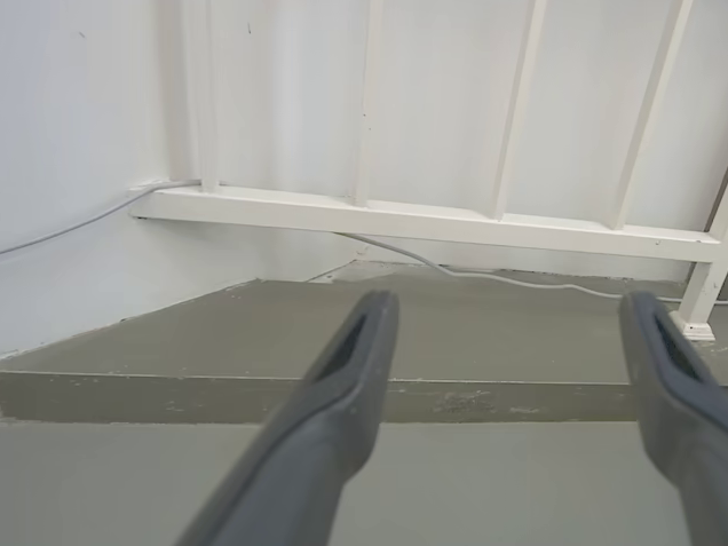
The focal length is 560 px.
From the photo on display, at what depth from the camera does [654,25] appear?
2.850 ft

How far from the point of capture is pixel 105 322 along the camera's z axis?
2.671 feet

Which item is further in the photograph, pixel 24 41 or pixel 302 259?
pixel 302 259

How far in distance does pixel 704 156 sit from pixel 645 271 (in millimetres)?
252

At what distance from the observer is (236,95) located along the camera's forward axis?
2.602 ft

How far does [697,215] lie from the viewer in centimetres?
103.3

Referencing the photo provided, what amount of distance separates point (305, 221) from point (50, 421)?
0.391 m

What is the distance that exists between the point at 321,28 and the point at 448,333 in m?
0.483

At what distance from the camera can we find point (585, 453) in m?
0.729

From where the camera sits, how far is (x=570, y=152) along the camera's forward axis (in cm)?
98.4

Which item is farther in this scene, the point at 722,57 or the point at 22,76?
the point at 722,57

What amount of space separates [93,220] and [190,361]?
202mm

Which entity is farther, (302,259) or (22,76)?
(302,259)

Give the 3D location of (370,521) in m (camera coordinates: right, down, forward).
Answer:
(0.007, 0.281, 0.642)

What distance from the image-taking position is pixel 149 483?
0.687 m

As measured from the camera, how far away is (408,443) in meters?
0.745

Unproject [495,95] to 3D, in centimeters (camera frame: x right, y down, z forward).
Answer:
(22.1, -30.4, 93.7)

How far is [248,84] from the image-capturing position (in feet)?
2.634

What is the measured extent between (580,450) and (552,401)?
0.078 meters

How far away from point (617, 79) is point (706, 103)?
185mm

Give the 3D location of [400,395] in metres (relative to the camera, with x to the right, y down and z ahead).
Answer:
(0.048, 0.162, 0.749)
